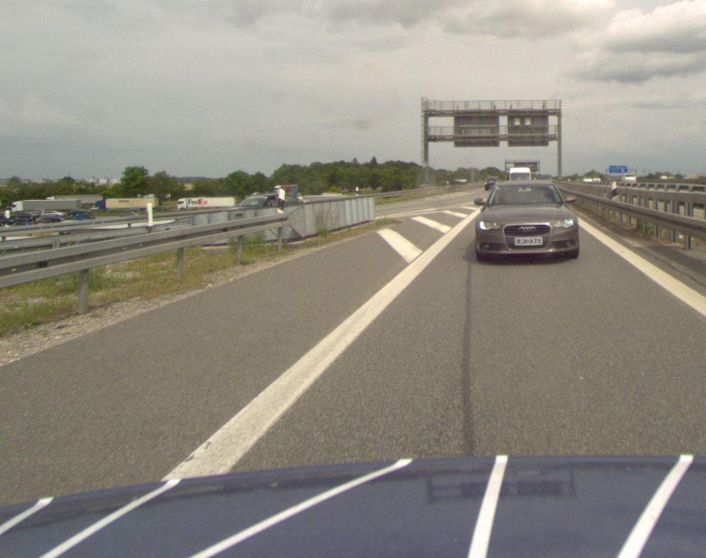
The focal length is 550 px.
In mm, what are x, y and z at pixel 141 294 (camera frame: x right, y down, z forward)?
(-3137, 165, 9997)

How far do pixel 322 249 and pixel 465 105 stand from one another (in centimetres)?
5119

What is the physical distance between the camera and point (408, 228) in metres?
18.0

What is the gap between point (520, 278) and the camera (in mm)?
8794

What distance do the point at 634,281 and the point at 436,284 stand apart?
315 centimetres

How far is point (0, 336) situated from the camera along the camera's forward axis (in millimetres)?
7759

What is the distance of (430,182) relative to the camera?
204 ft

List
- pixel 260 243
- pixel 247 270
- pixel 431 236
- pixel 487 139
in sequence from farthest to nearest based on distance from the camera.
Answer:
pixel 487 139 → pixel 431 236 → pixel 260 243 → pixel 247 270

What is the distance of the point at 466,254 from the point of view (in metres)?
11.6

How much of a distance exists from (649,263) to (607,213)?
958cm

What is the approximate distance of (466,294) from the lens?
25.5ft

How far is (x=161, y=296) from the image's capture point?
9.24 m

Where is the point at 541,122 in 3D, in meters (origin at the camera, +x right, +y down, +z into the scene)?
(21.18, -17.37, 57.82)

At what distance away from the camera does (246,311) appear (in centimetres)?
781

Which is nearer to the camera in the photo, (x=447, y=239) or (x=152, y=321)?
(x=152, y=321)

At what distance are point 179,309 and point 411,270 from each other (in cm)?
364

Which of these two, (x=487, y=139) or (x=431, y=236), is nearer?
(x=431, y=236)

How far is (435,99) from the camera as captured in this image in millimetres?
59325

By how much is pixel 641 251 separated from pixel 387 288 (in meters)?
5.93

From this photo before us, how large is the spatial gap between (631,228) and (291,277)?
10009mm

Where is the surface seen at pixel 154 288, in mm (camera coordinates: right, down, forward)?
(-3168, 86, 10684)

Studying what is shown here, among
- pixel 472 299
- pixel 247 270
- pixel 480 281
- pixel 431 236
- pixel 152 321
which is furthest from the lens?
pixel 431 236

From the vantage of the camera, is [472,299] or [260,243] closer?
[472,299]
